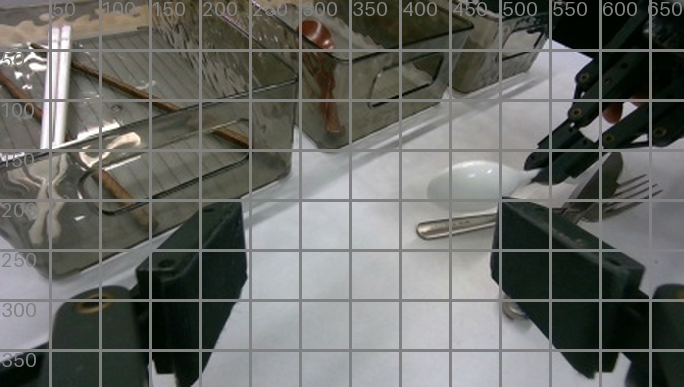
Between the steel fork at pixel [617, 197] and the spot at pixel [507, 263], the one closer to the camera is the spot at pixel [507, 263].
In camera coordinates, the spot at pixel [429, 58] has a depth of 302mm.
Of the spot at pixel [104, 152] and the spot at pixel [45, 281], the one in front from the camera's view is the spot at pixel [104, 152].
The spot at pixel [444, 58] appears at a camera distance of 293mm.
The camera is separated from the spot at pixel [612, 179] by 295mm.
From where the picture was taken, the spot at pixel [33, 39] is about 309mm away.
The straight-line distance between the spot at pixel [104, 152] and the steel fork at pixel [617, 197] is 358mm.
